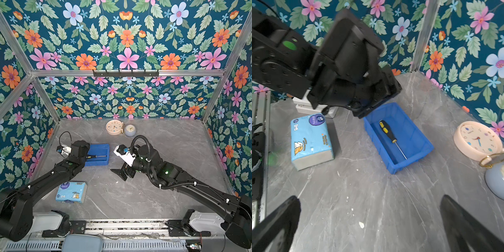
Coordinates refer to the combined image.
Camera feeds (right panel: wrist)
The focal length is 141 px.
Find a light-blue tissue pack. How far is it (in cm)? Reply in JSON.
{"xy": [310, 140], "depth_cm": 37.5}
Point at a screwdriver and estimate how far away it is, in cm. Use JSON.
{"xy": [388, 134], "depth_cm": 45.4}
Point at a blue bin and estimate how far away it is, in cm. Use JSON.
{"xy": [422, 144], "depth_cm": 39.3}
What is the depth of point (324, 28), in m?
0.54
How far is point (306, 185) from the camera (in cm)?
35.7
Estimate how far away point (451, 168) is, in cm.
40.7
